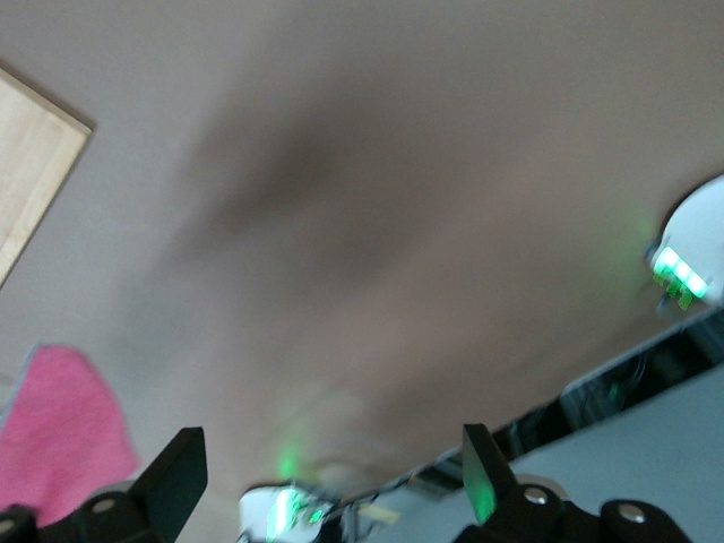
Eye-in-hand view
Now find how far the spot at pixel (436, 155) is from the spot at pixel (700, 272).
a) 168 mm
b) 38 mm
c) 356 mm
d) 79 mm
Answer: c)
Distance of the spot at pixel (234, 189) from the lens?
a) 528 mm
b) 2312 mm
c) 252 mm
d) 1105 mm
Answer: a)
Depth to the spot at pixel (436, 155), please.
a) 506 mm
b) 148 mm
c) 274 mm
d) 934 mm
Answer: a)
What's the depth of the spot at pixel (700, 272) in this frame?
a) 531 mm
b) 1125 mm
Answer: a)
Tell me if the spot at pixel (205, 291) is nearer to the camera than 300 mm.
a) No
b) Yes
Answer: a)
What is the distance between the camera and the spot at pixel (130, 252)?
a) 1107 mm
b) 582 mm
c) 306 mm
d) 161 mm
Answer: b)
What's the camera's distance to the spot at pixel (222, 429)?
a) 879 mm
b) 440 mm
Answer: a)
